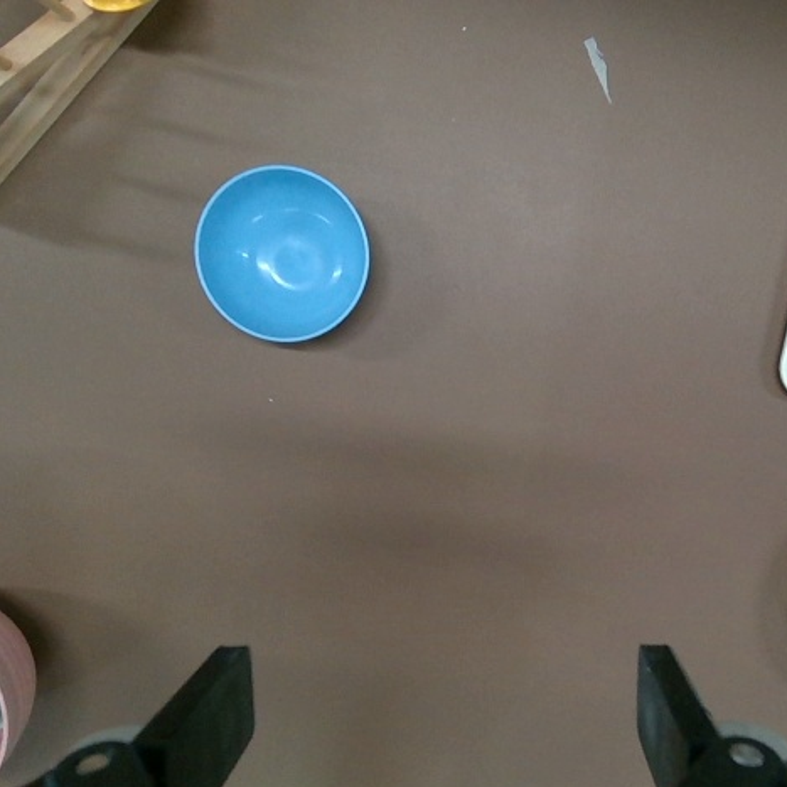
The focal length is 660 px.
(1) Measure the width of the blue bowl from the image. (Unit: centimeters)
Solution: About 13.3 centimeters.
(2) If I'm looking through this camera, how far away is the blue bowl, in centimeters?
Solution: About 53.9 centimeters.
